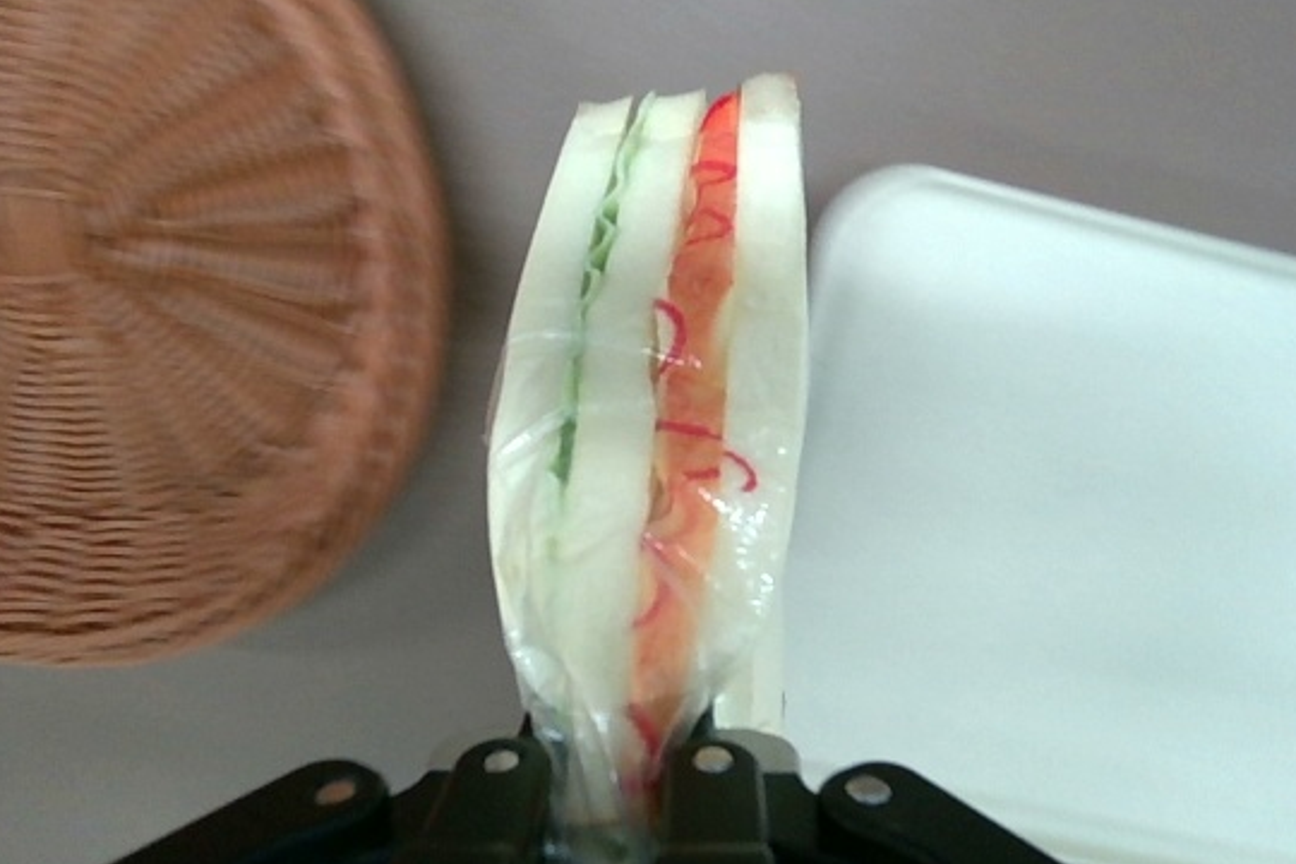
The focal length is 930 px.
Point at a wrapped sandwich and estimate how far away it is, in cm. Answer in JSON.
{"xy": [644, 459], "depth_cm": 13.9}
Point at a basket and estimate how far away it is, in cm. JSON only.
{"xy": [147, 258], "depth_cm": 32.1}
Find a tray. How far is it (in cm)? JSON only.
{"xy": [1129, 548], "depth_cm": 36.7}
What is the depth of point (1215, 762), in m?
0.394
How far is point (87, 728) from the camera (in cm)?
39.8
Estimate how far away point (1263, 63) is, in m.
0.315
